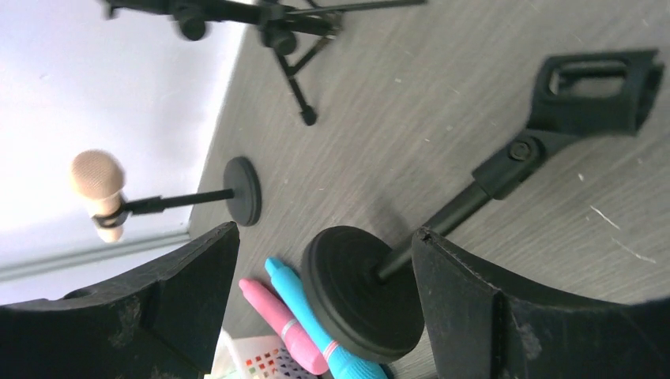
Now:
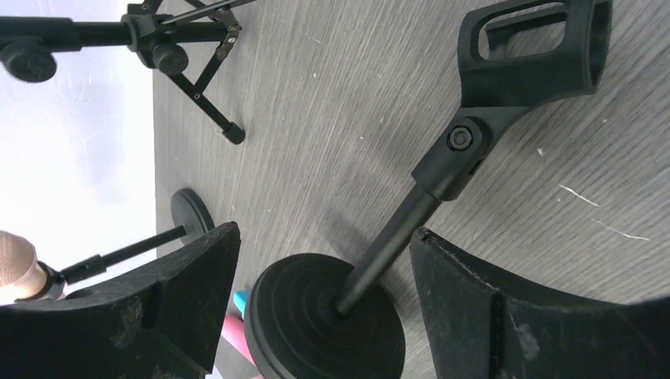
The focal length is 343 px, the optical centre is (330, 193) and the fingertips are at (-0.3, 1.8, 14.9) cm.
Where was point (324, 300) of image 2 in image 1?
[367, 266]
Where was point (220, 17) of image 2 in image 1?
[329, 16]
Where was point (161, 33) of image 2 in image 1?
[283, 20]
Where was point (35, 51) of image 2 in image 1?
[199, 17]
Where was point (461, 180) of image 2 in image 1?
[512, 185]
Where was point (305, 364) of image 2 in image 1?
[349, 308]
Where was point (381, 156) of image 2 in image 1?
[440, 159]
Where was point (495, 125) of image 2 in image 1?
[550, 146]
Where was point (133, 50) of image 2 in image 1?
[259, 30]
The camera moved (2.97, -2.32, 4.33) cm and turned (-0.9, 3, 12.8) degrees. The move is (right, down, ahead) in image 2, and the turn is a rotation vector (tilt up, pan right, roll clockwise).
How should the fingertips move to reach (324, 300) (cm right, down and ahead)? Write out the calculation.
Match in image 1: (367, 266)
Lens distortion: small
With the camera's turn undone = (367, 266) rotated by (0.9, -3, -12.8) degrees = (363, 252)
Disparity in y = 252 - 300 = -48 px
Pixels from centre = 252 - 193 = 59 px
Depth = (focal length * move down - pixels from centre * move ahead) / disparity = (343 * (-2.32) - 59 * 4.33) / (-48) = (-795.76 - 255.47) / (-48) = -1051.23 / (-48) = 21.9 cm
Right of the camera = (x - centre x) * depth / focal length = (324 - 330) * 21.9 / 343 = -0.4 cm
Down from the camera = (y - centre y) * depth / focal length = (300 - 193) * 21.9 / 343 = 6.8 cm
From the fingertips = (right, down, depth) - fingertips = (-0.4, 6.8, 21.9) - (-0.3, 1.8, 14.9) = (-0.1, 5.0, 7.0) cm
Between the fingers? no
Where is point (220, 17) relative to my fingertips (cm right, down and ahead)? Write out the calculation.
Match in image 1: (329, 16)
Lens distortion: small
With the camera's turn undone = (329, 16) rotated by (0.9, -3, -12.8) degrees = (271, 15)
Disparity in x = 271 - 220 = 51 px
Pixels from centre = 271 - 330 = -59 px
Depth = (focal length * move right - pixels from centre * move ahead) / disparity = (343 * 2.97 - (-59) * 4.33) / 51 = (1018.71 - (-255.47)) / 51 = 1274.18 / 51 = 25.0 cm
Right of the camera = (x - centre x) * depth / focal length = (220 - 330) * 25.0 / 343 = -8.0 cm
Down from the camera = (y - centre y) * depth / focal length = (17 - 193) * 25.0 / 343 = -12.8 cm
From the fingertips = (right, down, depth) - fingertips = (-8.0, -12.8, 25.0) - (-0.3, 1.8, 14.9) = (-7.7, -14.6, 10.1) cm
Between the fingers? no
